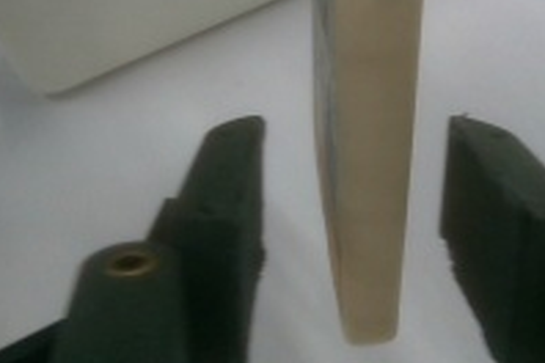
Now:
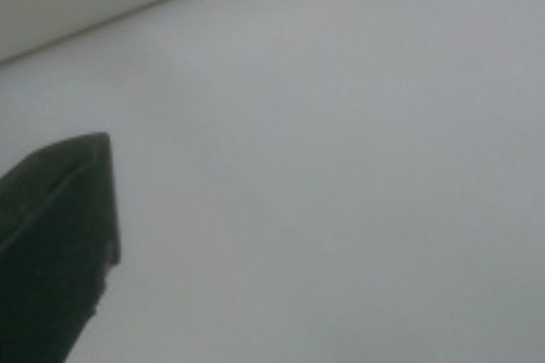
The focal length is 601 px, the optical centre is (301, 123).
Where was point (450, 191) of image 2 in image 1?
out of view
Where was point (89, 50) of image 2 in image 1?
[196, 70]
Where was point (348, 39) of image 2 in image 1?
[518, 72]
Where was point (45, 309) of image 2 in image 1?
on the gripper
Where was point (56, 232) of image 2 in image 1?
on the gripper
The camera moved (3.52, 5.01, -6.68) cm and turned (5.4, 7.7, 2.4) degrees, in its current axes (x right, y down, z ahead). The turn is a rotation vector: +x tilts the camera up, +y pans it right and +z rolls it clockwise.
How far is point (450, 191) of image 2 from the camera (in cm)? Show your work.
Match in image 1: out of view, so can't triangulate
Depth by eye ~ 26.1 cm
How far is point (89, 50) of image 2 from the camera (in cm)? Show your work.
Match in image 1: (196, 70)
Lens distortion: small
With the camera's turn undone = (196, 70) rotated by (-5.4, -7.7, -2.4) degrees = (110, 132)
Shift in y = 132 - 50 = 82 px
Pixels from centre = 132 - 123 = 9 px
Depth = (focal length * move down - pixels from centre * move ahead) / shift = (601 * 5.01 - 9 * (-6.68)) / 82 = (3011.01 - (-60.12)) / 82 = 3071.13 / 82 = 37.5 cm
